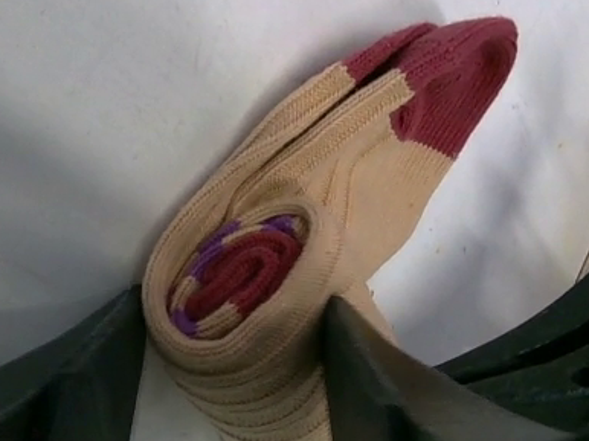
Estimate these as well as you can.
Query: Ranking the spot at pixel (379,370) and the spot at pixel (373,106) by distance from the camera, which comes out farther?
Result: That would be the spot at pixel (373,106).
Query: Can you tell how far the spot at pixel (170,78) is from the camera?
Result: It's 14 centimetres away.
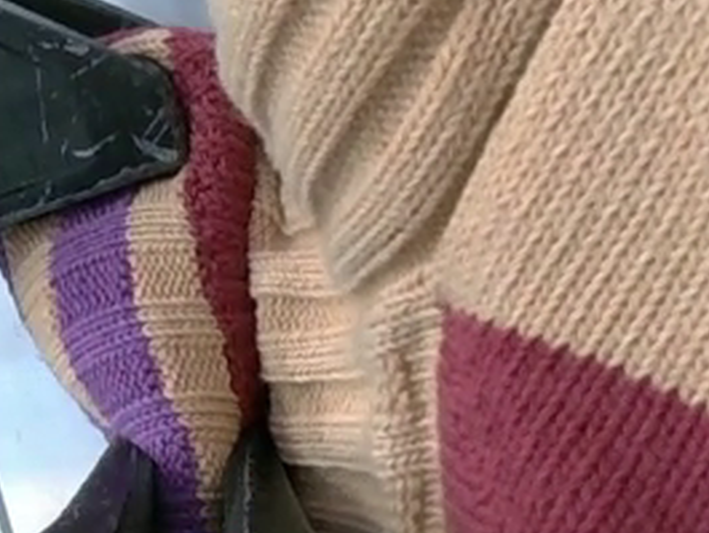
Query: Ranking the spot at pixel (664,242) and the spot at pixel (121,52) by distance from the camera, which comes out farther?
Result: That would be the spot at pixel (121,52).
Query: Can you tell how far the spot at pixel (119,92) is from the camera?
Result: It's 14 centimetres away.
